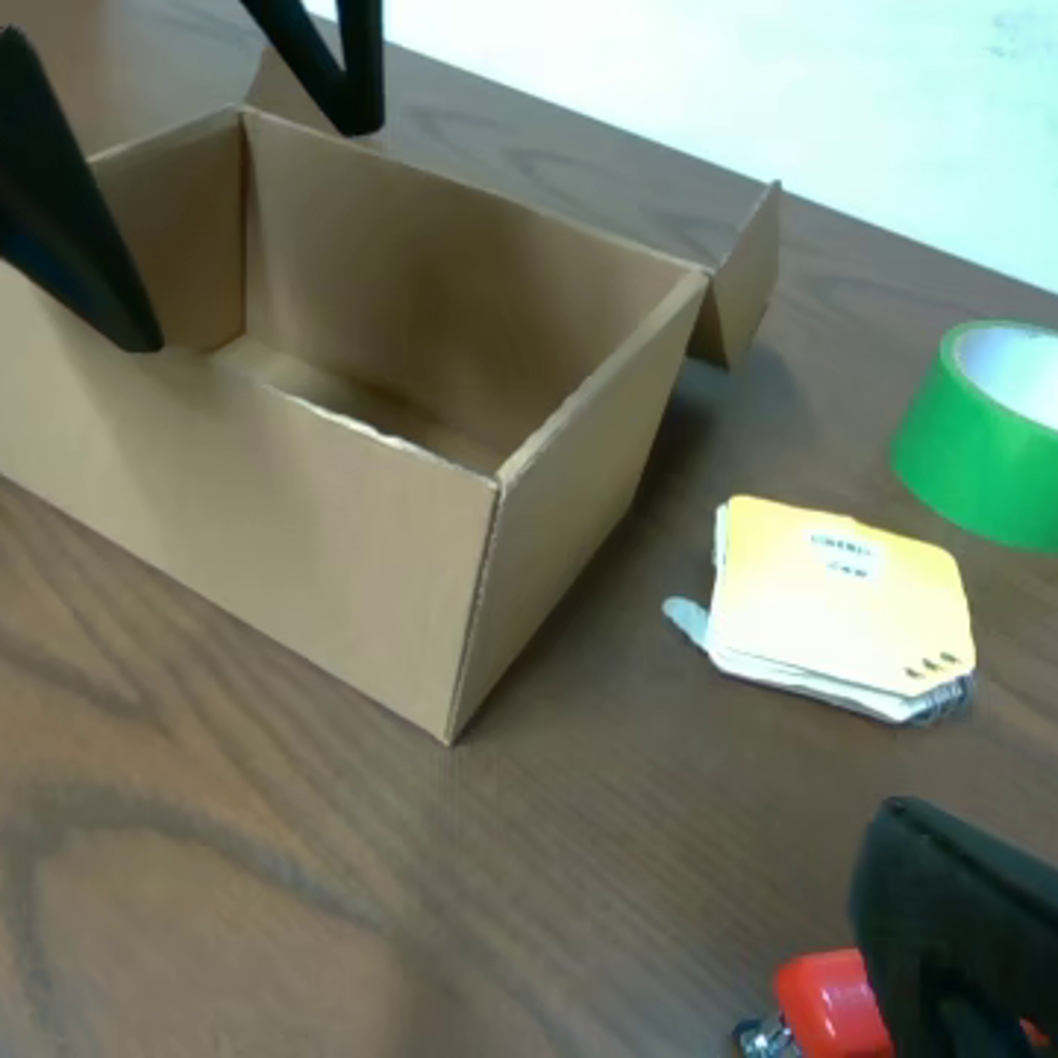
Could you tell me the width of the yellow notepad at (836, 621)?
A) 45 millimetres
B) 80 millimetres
B
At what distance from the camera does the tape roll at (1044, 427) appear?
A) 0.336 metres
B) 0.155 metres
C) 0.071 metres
A
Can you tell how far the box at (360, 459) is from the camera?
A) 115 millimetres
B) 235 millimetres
B
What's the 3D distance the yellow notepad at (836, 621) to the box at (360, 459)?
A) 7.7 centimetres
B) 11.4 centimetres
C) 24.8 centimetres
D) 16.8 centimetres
D
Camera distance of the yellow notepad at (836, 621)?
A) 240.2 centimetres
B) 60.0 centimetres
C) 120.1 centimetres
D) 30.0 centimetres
D
